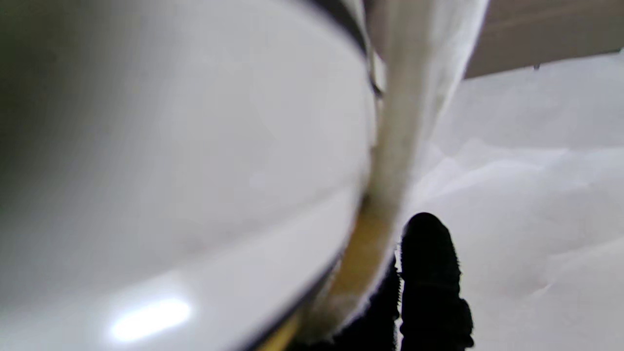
Prompt: Give me the depth of the surface at (559, 314). (in centimetres) Just the number.
Response: 26.9

Prompt: How much distance separates the camera from the surface at (478, 162)? (in centimetres) Just the number.
Response: 29.7

Prompt: please estimate depth for the surface at (521, 131)
(in centimetres) Just the number.
Response: 28.0

Prompt: What's the distance from my viewpoint to the surface at (491, 221)? (in centimetres) Just the number.
Response: 29.5

Prompt: Tell me the distance from the camera to the surface at (563, 334). (in centimetres) Just the number.
Response: 26.7

